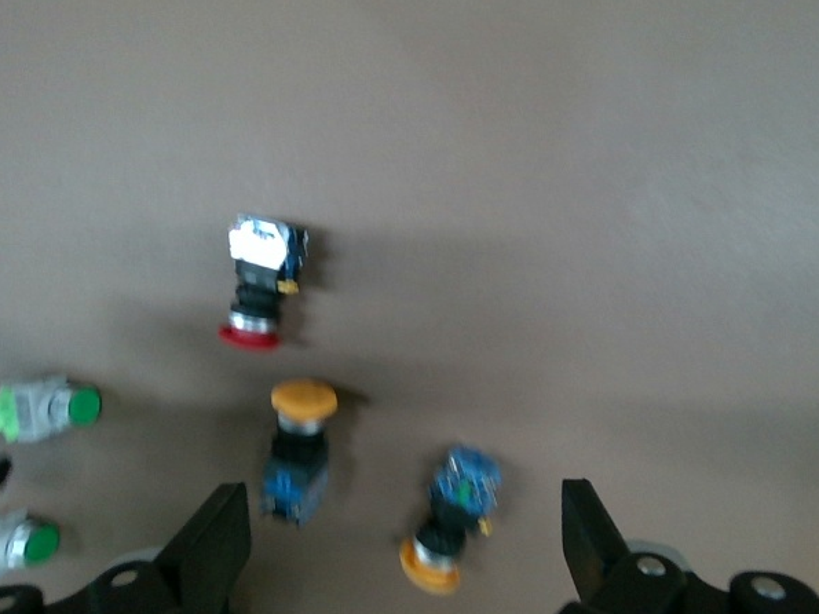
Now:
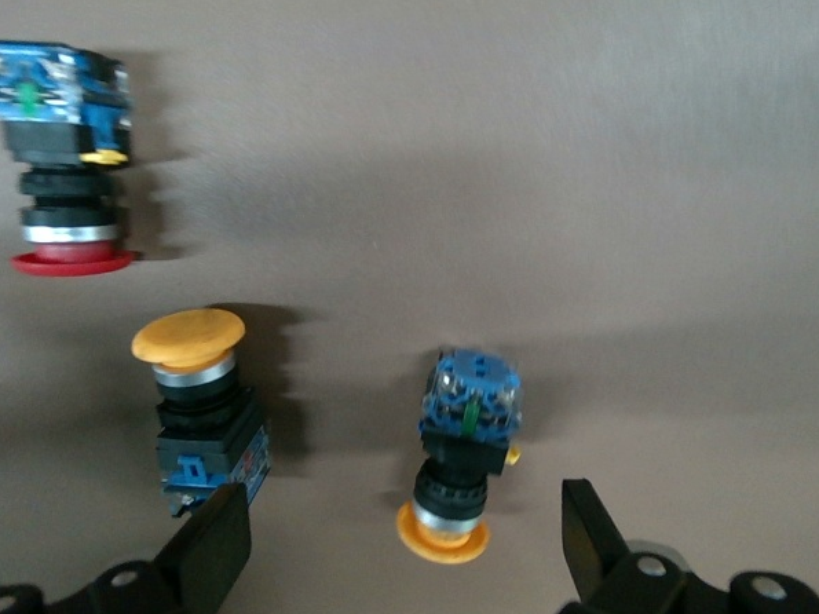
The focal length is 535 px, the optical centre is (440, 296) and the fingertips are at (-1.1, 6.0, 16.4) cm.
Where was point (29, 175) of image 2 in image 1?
[242, 286]
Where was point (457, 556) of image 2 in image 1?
[437, 590]
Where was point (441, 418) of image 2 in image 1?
[446, 489]
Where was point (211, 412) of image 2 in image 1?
[304, 451]
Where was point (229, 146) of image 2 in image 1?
[356, 288]
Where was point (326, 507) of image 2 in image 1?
[355, 535]
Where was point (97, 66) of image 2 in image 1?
[296, 234]
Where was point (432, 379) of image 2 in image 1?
[445, 463]
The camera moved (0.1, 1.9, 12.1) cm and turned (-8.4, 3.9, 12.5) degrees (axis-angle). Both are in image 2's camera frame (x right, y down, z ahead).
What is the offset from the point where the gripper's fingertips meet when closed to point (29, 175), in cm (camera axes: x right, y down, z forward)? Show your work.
In image 1: (242, 286)
Lens distortion: small
Without the rotation = (242, 286) rotated by (8.4, -3.9, -12.5) degrees = (192, 255)
Disparity in x = 192 − 29 = 163 px
Pixels from centre = 192 − 440 = -248 px
Depth = (focal length × move right − pixels from centre × move ahead) / disparity = (535 × 0.1 − (-248) × 12.1) / 163 = (53.5 − (-3000.8)) / 163 = 3054.3 / 163 = 18.7 cm
Right of the camera ≈ -14.6 cm
Down from the camera ≈ -4.3 cm
Offset = (right, down, depth) − fingertips = (-14.6, -4.3, 18.7) − (-1.1, 6.0, 16.4) = (-13.5, -10.3, 2.3) cm
Would closing now pinch that exact spot? no
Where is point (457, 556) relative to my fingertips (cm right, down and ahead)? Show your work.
In image 1: (437, 590)
Lens distortion: small
Without the rotation = (437, 590) rotated by (8.4, -3.9, -12.5) degrees = (454, 493)
Disparity in y = 493 − 556 = -63 px
Pixels from centre = 493 − 296 = 197 px
Depth = (focal length × move down − pixels from centre × move ahead) / disparity = (535 × 1.9 − 197 × 12.1) / (-63) = (1016.5 − 2383.7) / (-63) = -1367.2 / (-63) = 21.7 cm
Right of the camera = (x − centre x) × depth / focal length = (457 − 440) × 21.7 / 535 = 0.7 cm
Down from the camera = (y − centre y) × depth / focal length = (556 − 296) × 21.7 / 535 = 10.5 cm
Offset = (right, down, depth) − fingertips = (0.7, 10.5, 21.7) − (-1.1, 6.0, 16.4) = (1.8, 4.5, 5.3) cm
Would closing now pinch that exact spot? no
